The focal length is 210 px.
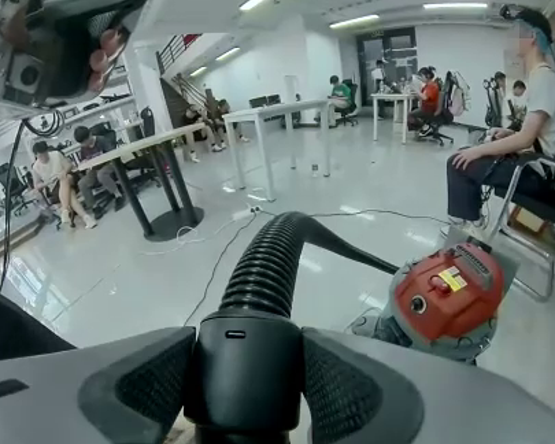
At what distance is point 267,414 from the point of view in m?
0.068

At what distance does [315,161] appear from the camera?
8.934 ft

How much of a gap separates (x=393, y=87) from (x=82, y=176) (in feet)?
15.988

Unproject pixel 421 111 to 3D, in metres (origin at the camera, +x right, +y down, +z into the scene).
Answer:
(2.402, -1.782, 2.908)

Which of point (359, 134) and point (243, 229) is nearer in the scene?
point (243, 229)

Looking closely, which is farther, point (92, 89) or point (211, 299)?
point (211, 299)

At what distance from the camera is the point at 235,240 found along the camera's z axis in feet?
4.588

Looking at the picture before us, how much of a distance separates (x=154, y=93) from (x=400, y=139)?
6147 mm

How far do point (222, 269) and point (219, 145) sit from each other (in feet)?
12.646

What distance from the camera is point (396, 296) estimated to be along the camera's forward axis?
50.7 centimetres

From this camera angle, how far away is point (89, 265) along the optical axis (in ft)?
4.241

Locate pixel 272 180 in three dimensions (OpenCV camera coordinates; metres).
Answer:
(-0.043, -0.359, 1.759)

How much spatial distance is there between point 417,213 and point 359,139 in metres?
2.673

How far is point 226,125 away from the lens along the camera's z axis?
72.46 inches

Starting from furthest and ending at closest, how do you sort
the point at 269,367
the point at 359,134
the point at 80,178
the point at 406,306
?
the point at 359,134
the point at 80,178
the point at 406,306
the point at 269,367

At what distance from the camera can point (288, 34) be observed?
419.6 centimetres

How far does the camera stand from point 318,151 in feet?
10.370

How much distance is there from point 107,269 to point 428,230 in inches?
90.82

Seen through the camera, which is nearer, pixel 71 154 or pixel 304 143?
pixel 71 154

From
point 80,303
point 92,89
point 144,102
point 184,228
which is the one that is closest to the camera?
point 92,89

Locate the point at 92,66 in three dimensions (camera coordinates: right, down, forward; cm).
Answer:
(-15.8, -14.2, 11.4)

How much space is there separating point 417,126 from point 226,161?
10.896 feet

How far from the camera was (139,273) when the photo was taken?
1.183m
